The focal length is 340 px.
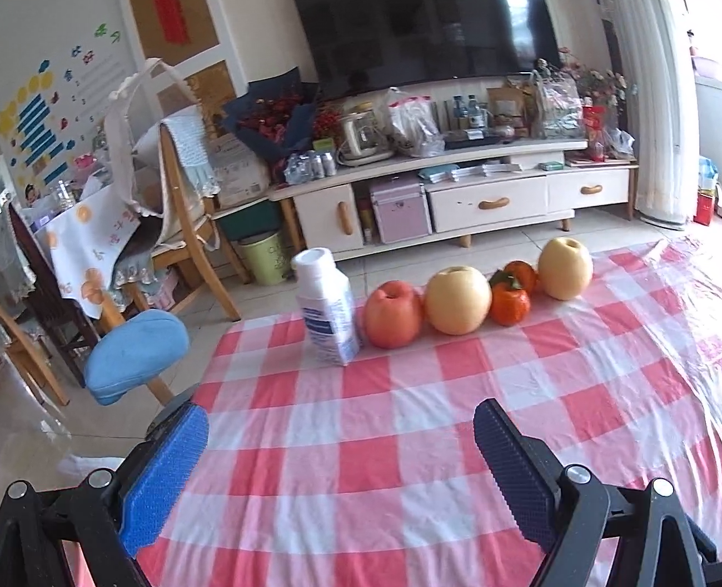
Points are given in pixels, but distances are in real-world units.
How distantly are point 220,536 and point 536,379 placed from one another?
0.344 metres

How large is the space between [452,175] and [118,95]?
1.316 metres

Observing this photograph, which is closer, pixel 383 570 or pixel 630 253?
pixel 383 570

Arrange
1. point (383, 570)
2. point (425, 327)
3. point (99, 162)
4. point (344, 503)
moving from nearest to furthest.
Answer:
1. point (383, 570)
2. point (344, 503)
3. point (425, 327)
4. point (99, 162)

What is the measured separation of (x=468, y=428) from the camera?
28.8 centimetres

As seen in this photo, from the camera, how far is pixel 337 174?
52.13 inches

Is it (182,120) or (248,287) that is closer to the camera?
(182,120)

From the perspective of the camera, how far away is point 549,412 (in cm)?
27.6

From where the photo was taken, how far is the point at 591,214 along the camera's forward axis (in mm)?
1525

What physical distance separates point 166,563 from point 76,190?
142.4 cm

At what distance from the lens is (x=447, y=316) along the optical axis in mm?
376

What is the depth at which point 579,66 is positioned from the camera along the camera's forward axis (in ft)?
4.010

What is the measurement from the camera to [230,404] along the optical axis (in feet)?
1.252

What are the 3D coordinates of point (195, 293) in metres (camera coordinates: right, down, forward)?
(-0.906, -0.006, 1.733)

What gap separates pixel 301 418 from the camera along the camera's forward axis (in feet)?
1.130

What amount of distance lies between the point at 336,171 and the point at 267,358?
3.472ft

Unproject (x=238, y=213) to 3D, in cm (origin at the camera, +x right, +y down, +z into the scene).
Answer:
(-55.3, -37.1, 146.4)
